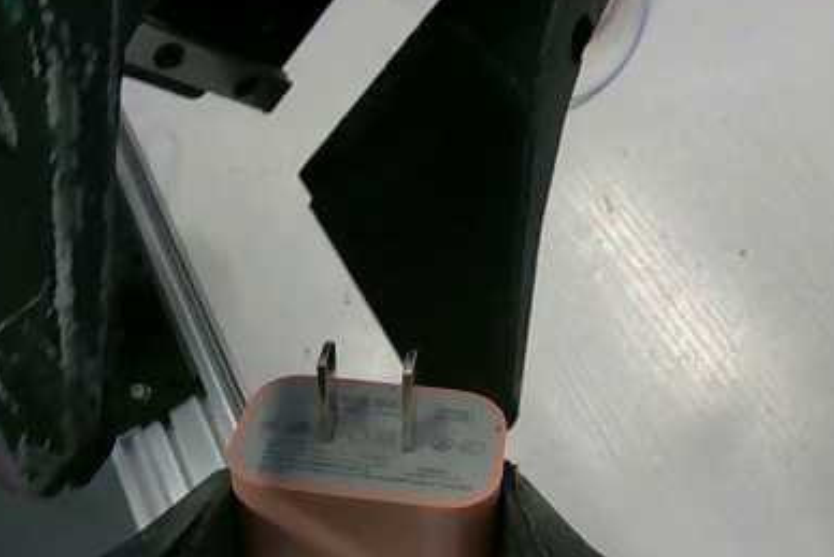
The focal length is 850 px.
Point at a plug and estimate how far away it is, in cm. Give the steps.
Position in the image: (366, 482)
Opposite edges: (232, 489), (494, 520)
Apparent size = √((494 − 232)² + (520 − 489)²) = 264 px
Actual size ≈ 3.9 cm
Distance = focal length × actual size ÷ apparent size = 850 × 3.9 ÷ 264 = 12.6 cm
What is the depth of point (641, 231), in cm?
45.9
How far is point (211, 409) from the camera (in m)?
0.528
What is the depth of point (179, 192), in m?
0.583
